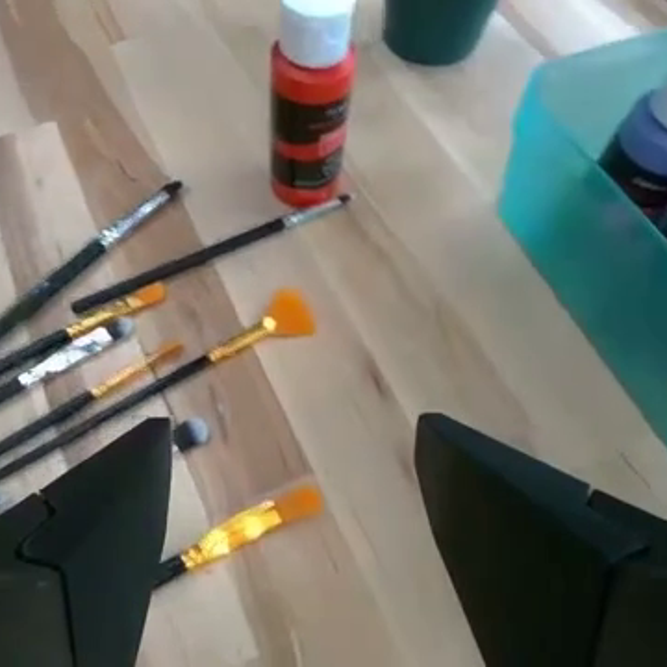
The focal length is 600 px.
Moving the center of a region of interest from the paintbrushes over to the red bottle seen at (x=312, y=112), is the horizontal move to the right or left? right
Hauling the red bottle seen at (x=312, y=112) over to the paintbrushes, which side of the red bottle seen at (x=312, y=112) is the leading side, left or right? left
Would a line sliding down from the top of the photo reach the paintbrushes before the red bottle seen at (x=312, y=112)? no
